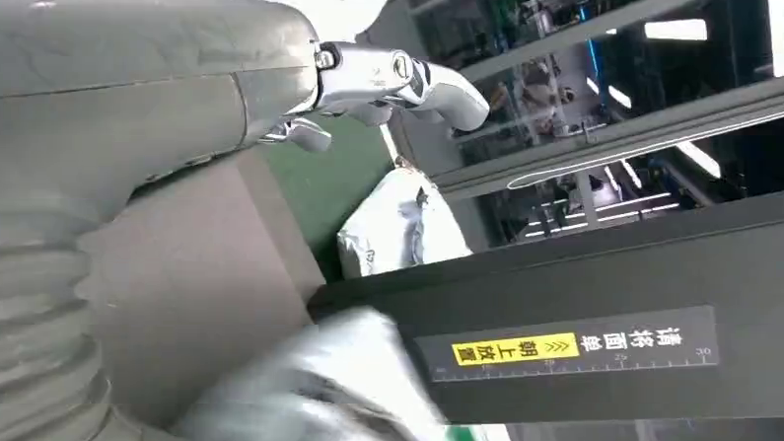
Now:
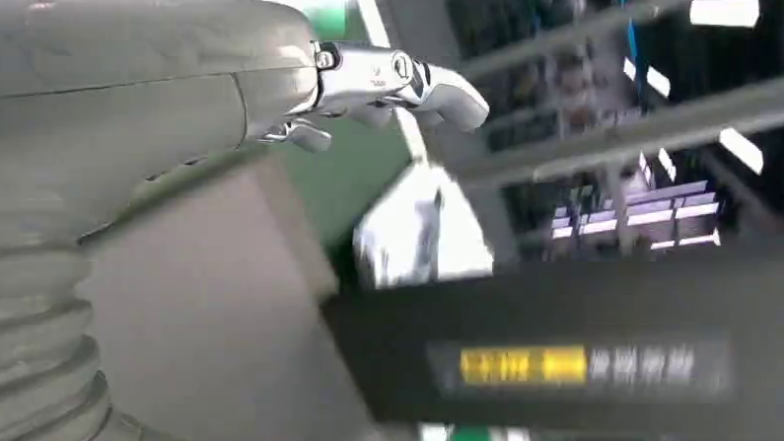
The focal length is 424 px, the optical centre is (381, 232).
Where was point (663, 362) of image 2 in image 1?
[651, 342]
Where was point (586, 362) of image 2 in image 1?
[577, 346]
